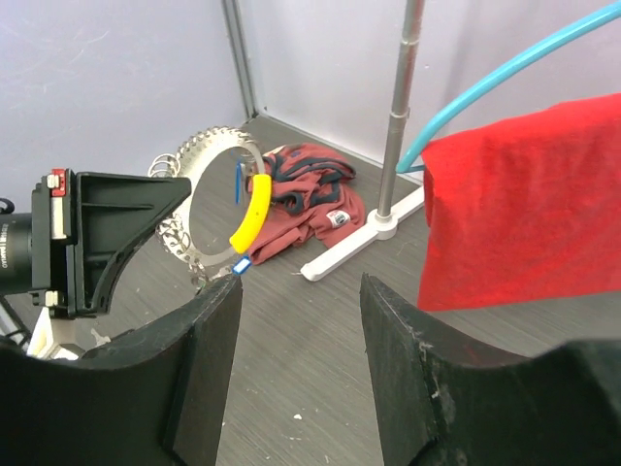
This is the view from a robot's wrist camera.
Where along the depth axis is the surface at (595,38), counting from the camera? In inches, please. 19.2 in
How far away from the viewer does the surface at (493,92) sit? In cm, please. 61.4 cm
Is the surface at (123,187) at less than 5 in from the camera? No
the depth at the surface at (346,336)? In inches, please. 23.4 in
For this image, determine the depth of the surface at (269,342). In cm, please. 59.8 cm
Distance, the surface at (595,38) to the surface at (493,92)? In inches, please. 5.7 in
